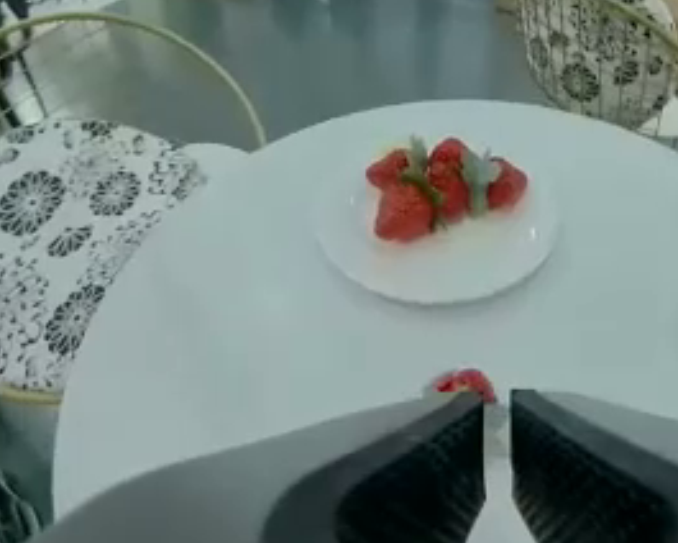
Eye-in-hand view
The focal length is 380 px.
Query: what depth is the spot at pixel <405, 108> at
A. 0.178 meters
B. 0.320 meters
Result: B
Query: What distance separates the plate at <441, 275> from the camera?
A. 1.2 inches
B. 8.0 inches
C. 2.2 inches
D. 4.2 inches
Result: B
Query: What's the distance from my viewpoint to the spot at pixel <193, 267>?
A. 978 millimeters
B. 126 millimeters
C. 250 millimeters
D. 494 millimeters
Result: C
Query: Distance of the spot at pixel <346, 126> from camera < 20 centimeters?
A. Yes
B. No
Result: B
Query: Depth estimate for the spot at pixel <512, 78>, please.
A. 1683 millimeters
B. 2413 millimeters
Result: A
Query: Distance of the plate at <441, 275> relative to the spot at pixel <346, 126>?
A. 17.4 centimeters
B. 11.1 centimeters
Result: A
